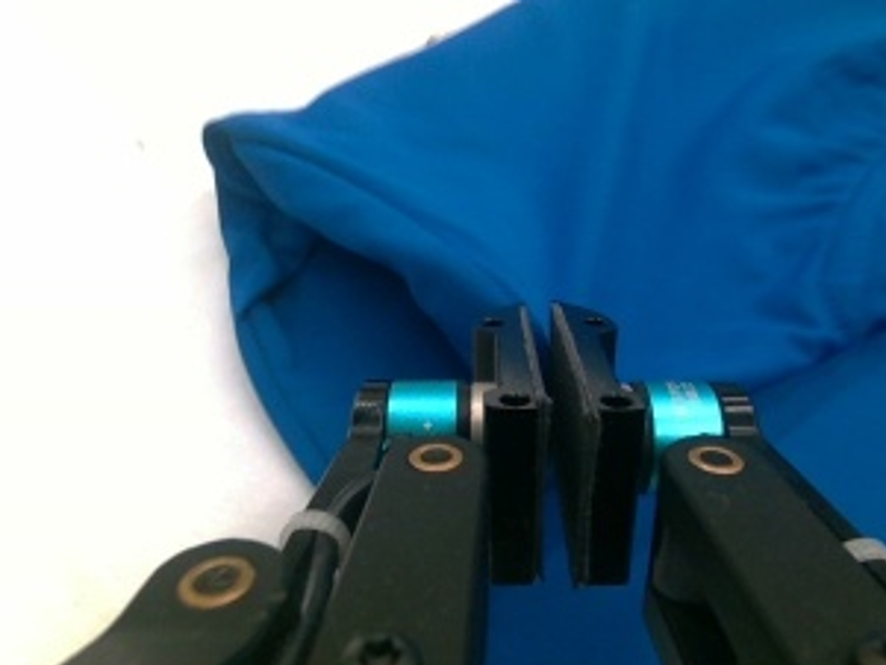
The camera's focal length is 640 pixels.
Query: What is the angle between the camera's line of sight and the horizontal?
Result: 58 deg
